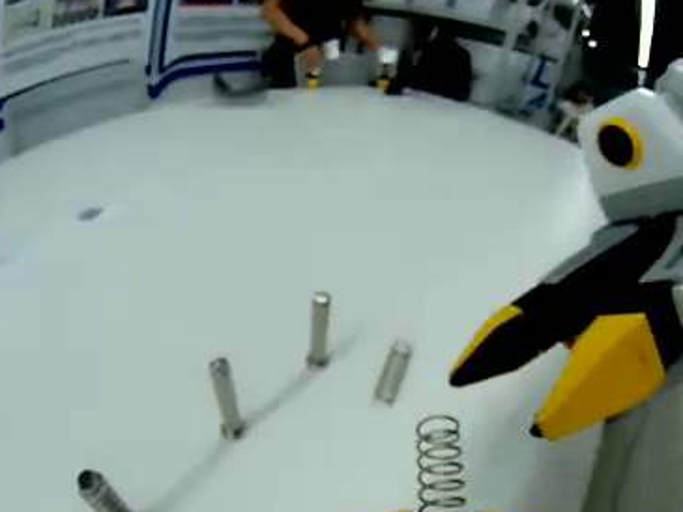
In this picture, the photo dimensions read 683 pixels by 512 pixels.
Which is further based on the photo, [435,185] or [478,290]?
[435,185]

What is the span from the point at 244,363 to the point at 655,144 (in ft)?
0.912

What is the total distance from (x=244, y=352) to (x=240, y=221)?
0.204m

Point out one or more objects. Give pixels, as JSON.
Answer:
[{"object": "spring", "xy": [436, 466]}]

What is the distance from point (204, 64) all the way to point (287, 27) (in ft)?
3.674

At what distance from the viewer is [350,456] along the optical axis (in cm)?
21.2

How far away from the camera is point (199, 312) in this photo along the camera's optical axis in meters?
0.311

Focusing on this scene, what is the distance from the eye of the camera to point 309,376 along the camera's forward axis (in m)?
0.264

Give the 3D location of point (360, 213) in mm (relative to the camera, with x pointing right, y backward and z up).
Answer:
(22, -492, 52)

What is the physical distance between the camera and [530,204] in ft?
2.042

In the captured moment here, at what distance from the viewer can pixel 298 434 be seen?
223 millimetres

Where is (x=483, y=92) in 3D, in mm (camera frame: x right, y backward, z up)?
(812, -2221, 1053)

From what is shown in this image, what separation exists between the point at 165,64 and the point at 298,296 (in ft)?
7.305

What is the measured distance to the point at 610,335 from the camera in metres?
0.103

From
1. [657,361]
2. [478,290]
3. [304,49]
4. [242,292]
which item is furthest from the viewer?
[304,49]

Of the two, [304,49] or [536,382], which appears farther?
[304,49]

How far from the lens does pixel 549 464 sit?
207 millimetres

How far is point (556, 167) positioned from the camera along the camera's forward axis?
94.2cm
